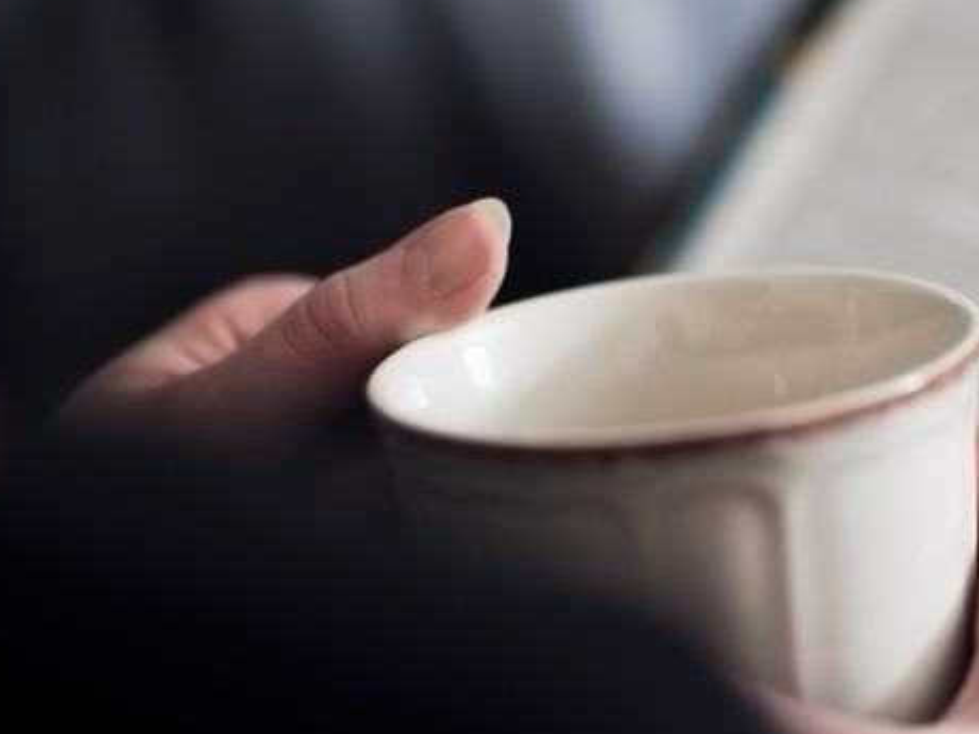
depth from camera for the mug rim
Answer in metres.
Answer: roughly 0.417 m
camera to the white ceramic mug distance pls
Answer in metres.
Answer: roughly 0.420 m
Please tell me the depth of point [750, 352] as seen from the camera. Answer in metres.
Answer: roughly 0.496 m
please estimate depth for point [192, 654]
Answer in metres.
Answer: roughly 0.365 m
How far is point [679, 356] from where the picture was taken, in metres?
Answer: roughly 0.498 m
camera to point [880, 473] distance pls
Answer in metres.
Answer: roughly 0.435 m
